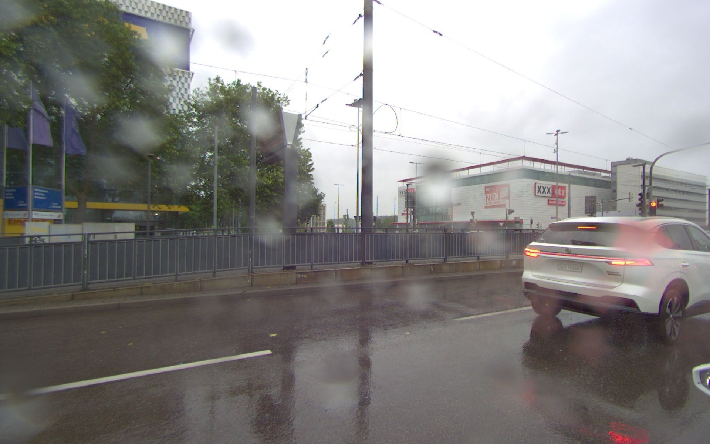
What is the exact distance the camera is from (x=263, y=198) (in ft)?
118

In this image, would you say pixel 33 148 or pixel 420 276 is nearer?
pixel 420 276

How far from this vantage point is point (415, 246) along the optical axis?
33.3ft

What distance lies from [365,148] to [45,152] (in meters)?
35.0

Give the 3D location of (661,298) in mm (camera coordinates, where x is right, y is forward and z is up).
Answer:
(3792, 4541, -885)

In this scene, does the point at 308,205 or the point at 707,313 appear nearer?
the point at 707,313

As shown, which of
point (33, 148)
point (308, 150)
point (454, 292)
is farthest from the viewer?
point (308, 150)

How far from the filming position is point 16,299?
5712 millimetres

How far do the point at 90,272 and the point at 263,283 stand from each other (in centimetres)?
303

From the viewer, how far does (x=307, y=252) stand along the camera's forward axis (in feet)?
27.7

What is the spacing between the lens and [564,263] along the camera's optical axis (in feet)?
16.0

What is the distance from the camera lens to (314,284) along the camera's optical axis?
315 inches

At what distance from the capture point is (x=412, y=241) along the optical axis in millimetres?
10108

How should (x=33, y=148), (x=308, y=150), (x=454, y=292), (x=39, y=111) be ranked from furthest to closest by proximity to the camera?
(x=308, y=150)
(x=33, y=148)
(x=39, y=111)
(x=454, y=292)

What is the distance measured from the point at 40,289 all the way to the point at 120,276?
1149 millimetres

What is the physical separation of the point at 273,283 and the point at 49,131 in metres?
35.3

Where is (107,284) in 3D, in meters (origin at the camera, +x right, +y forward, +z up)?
(-4.45, 6.47, -1.03)

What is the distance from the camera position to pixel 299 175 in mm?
39957

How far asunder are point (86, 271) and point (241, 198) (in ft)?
113

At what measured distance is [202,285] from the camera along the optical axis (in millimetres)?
7209

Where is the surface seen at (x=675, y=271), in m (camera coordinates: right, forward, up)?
(4.19, 4.82, -0.59)

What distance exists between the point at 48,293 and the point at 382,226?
6835mm

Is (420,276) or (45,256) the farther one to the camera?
(420,276)
